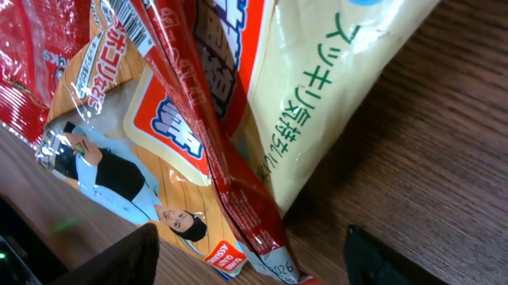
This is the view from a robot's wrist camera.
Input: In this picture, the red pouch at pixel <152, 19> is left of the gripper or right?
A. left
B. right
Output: A
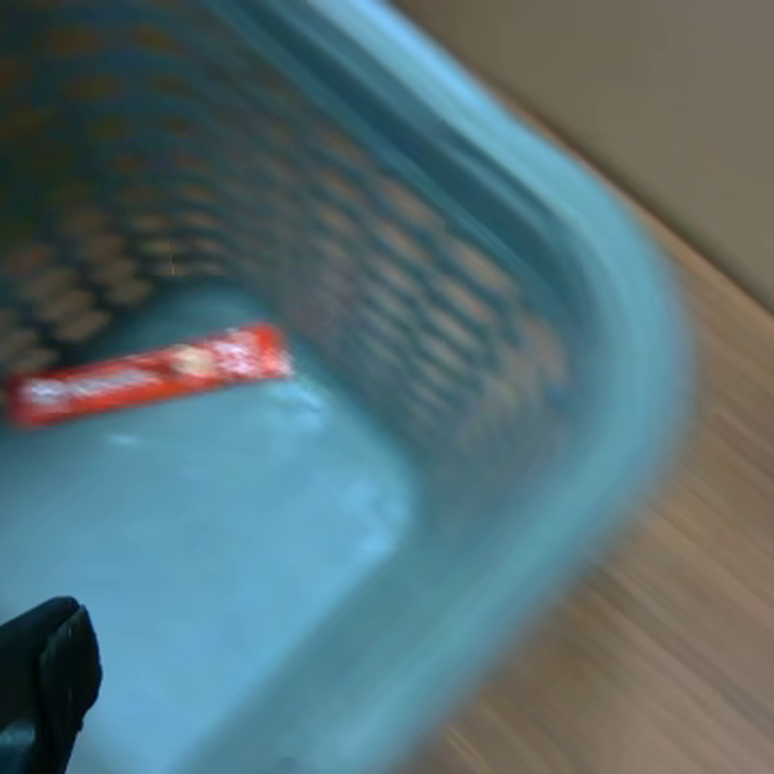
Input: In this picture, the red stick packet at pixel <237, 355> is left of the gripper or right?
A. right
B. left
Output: B
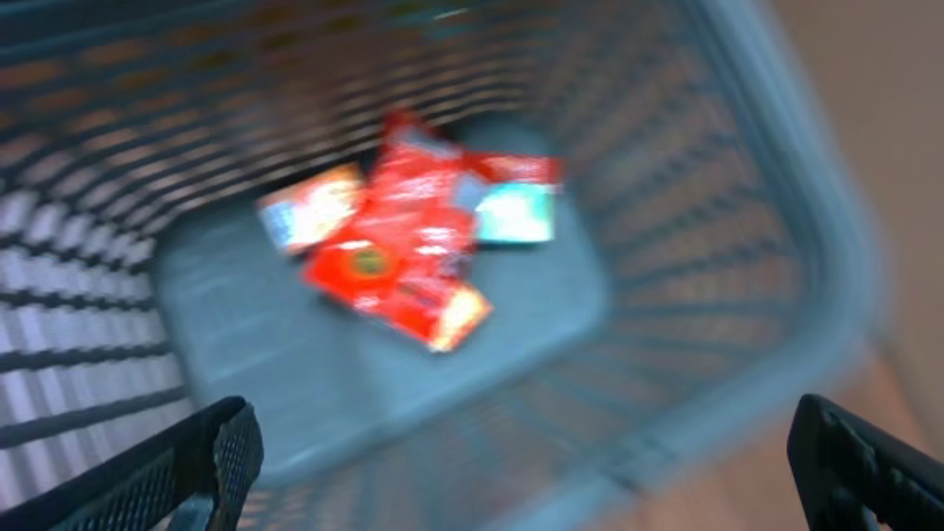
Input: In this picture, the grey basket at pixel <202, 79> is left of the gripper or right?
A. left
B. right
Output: A
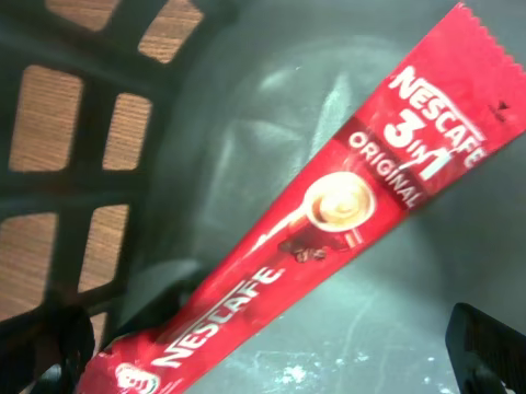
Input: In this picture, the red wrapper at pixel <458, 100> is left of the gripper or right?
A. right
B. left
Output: A
